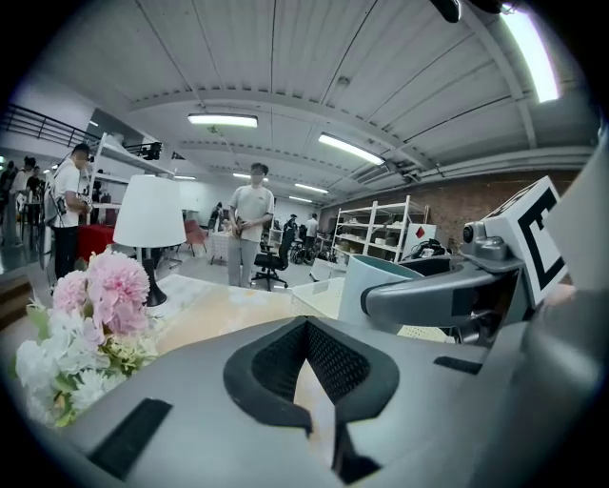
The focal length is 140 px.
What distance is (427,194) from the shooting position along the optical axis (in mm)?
2297

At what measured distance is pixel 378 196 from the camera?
378.0cm

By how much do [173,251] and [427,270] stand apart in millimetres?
4286

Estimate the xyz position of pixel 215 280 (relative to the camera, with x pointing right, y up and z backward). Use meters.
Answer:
(-1.451, -0.559, -2.109)

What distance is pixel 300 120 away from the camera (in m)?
1.994

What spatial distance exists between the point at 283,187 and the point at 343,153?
3.063 metres

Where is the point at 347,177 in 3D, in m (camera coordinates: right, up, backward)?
(1.249, 1.973, -3.797)

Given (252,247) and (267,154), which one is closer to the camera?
(252,247)

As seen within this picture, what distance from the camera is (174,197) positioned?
11.88 inches

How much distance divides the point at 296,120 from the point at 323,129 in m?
0.502

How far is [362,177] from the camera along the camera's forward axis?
135.38 inches

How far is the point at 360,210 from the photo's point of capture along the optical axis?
11.574 ft

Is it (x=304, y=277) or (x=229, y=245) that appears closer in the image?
(x=229, y=245)

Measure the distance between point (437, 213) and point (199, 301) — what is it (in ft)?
11.174

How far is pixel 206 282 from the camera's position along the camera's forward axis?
0.526m

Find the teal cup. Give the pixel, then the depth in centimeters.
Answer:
[357, 282], 11.7 centimeters

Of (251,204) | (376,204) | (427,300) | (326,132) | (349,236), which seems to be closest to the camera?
(427,300)

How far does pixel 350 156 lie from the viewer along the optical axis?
295.3cm
